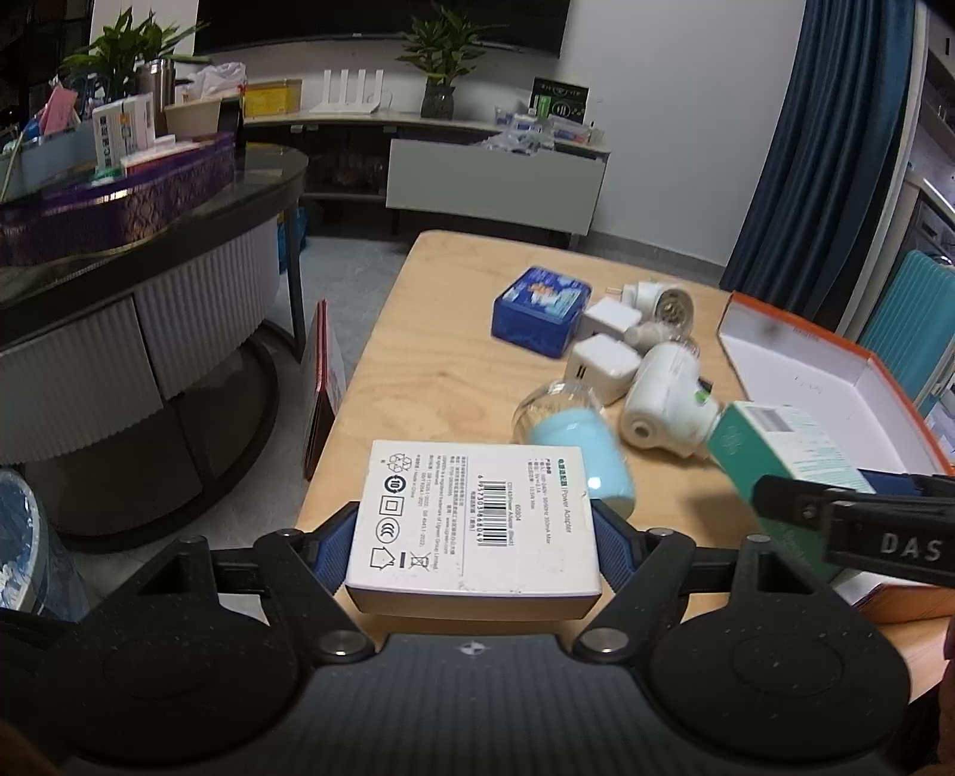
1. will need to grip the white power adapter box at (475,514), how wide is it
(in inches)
Around 2.7 in
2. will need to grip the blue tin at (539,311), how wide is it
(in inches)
Around 2.3 in
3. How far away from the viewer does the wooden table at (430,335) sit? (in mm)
Around 325 mm
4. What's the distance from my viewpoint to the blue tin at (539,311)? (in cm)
Around 31.0 cm
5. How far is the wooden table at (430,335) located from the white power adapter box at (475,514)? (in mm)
Around 216 mm
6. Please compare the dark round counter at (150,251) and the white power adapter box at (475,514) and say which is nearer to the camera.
The white power adapter box
